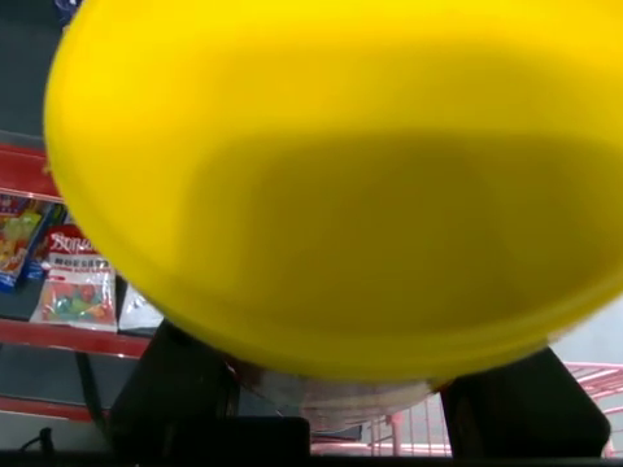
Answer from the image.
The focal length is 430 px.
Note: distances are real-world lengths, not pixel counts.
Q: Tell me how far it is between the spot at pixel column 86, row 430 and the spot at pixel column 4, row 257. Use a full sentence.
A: The spot at pixel column 86, row 430 and the spot at pixel column 4, row 257 sit about 0.512 m from each other.
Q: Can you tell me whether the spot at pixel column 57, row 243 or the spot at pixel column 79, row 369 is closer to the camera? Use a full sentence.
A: Out of the spot at pixel column 57, row 243 and the spot at pixel column 79, row 369, closest to the camera is the spot at pixel column 57, row 243.
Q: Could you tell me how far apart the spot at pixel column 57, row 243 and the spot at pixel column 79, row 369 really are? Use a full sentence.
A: A straight line from the spot at pixel column 57, row 243 to the spot at pixel column 79, row 369 would be 0.425 m long.
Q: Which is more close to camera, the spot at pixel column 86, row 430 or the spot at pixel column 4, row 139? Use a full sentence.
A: Of the spot at pixel column 86, row 430 and the spot at pixel column 4, row 139, the one in front from the camera's view is the spot at pixel column 4, row 139.
